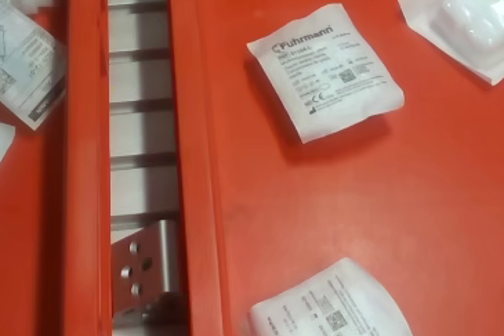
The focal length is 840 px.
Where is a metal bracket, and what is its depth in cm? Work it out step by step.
Pixel: (145, 257)
Edges: (142, 228), (148, 319)
Size in pixels = √((148 − 142)² + (319 − 228)²) = 91 px
True size ≈ 4.9 cm
Distance from the camera = focal length × true size ÷ size in pixels = 840 × 4.9 ÷ 91 = 45.2 cm
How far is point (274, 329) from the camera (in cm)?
43.5
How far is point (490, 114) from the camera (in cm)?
53.4
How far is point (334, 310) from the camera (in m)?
0.44
